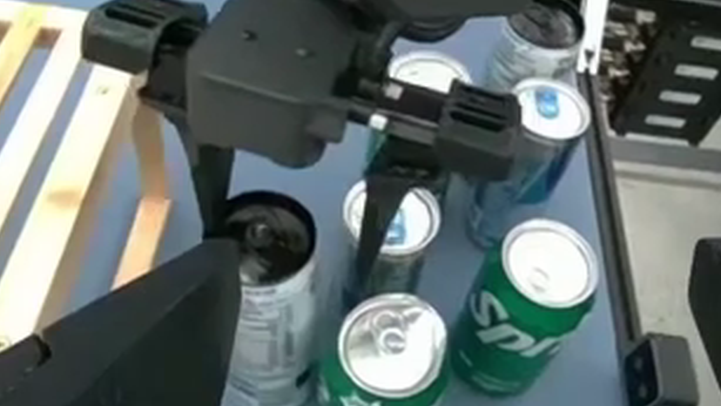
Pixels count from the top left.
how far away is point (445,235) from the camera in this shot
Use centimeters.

57 cm, roughly.

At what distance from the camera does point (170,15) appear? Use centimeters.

Looks like 33 cm.

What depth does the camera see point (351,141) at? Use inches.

Roughly 25 in from the viewpoint.

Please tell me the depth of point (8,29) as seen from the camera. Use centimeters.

Close to 42 cm.

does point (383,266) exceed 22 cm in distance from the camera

Yes.

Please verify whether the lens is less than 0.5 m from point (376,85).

Yes.

